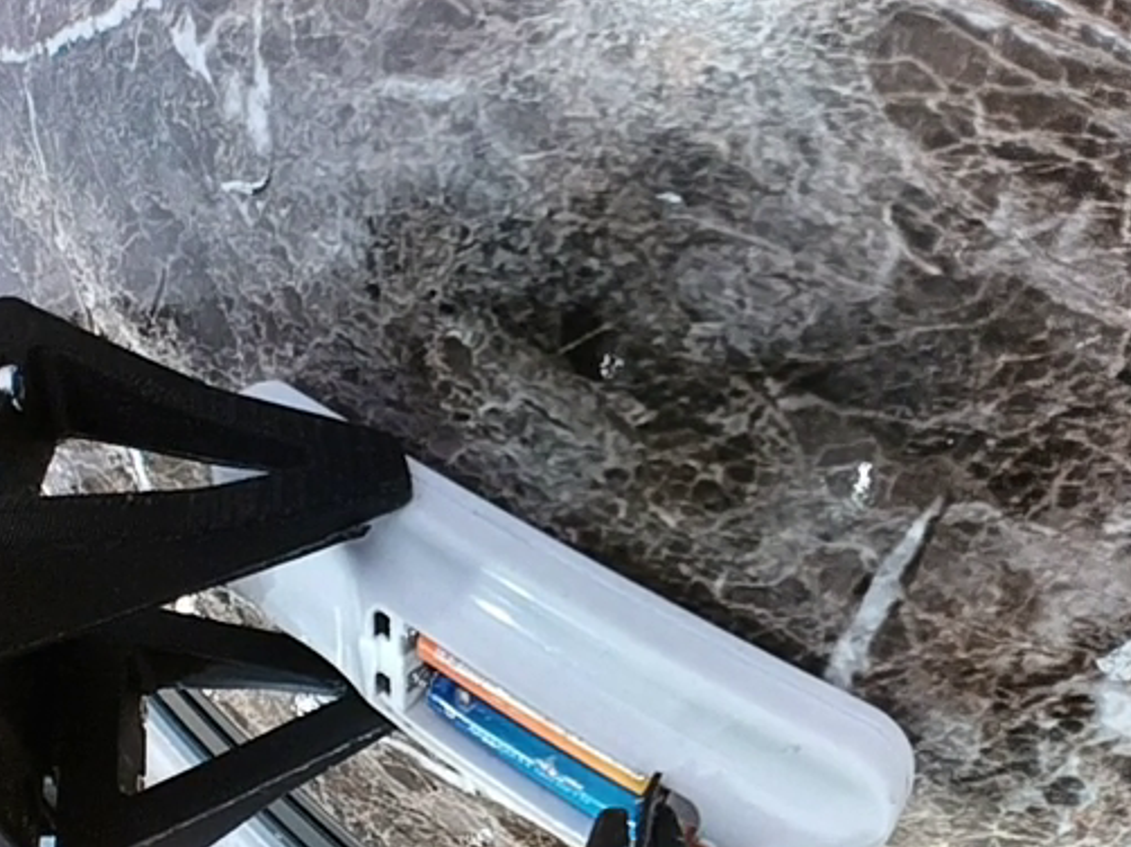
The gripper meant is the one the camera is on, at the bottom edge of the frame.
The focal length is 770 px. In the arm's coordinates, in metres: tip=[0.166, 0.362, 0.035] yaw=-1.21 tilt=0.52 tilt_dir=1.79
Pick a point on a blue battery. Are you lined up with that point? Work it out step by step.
Blue battery: pixel (580, 787)
Spot straight below the gripper: (710, 734)
Gap right in the image ≈ -0.012 m
Gap up in the image ≈ -0.001 m
Image right, in the arm's axes = (cos(yaw), sin(yaw)) = (cos(-1.21), sin(-1.21)) = (0.353, -0.936)
Image up, in the arm's axes = (-sin(yaw), cos(yaw)) = (0.936, 0.353)
Move = gap right × image right + gap up × image up = -0.012 × (0.353, -0.936) + (-0.001) × (0.936, 0.353) = (-0.005, 0.011) m
Target = tip + move = (0.166, 0.362) + (-0.005, 0.011) = (0.161, 0.373) m
Distance to move = √((-0.005)² + 0.011²) = 0.012 m
Lined up (within 0.02 m)? 0.012 < 0.02, so yes
